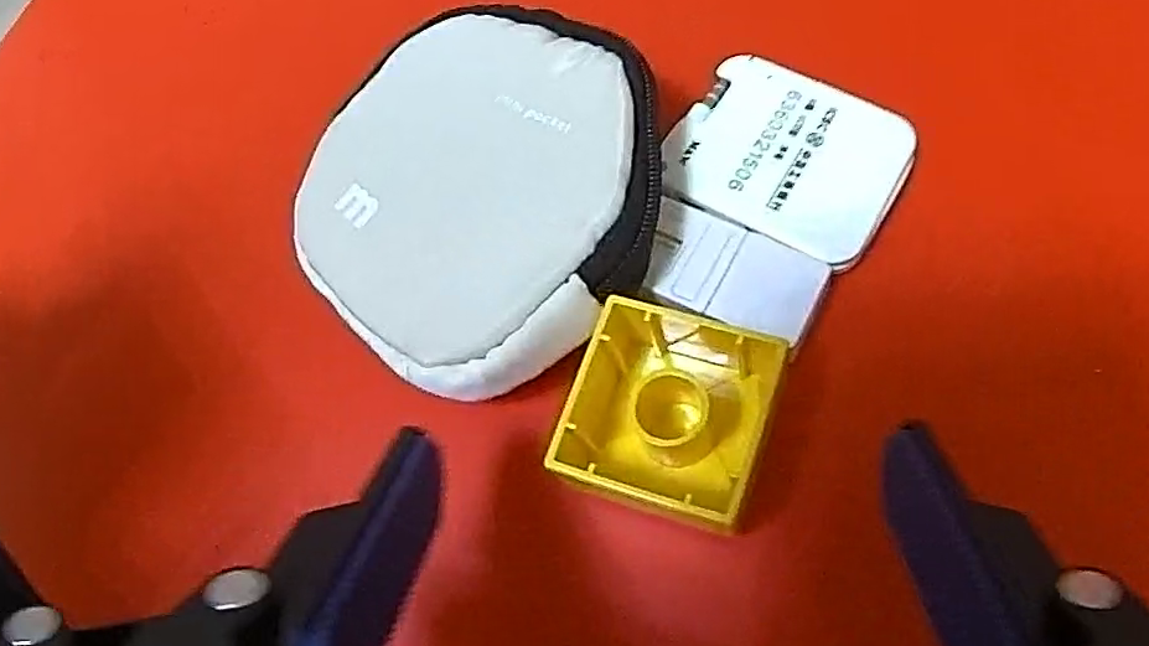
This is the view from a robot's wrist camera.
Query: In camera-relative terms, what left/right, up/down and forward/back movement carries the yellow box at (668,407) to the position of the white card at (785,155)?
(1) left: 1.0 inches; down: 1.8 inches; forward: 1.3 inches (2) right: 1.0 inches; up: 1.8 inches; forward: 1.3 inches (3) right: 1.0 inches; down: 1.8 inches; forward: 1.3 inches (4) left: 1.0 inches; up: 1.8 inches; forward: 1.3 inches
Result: 2
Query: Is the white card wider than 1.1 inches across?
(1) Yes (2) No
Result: 1
